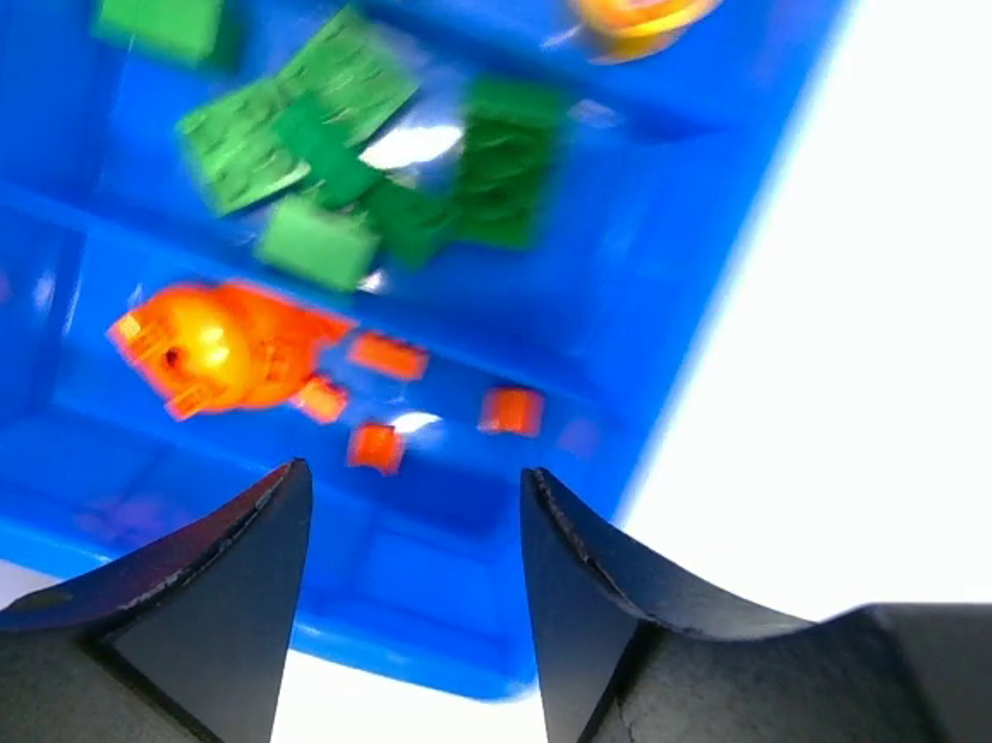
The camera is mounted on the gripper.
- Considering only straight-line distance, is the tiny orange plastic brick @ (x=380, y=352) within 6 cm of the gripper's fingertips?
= no
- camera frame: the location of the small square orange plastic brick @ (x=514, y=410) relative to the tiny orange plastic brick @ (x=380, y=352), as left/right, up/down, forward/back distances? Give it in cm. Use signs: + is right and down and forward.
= [+4.8, +2.1, +0.6]
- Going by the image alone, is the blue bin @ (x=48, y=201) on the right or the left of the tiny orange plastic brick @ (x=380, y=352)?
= left
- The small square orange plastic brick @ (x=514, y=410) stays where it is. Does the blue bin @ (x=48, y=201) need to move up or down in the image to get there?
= down
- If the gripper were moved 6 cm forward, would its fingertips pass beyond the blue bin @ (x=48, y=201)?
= no
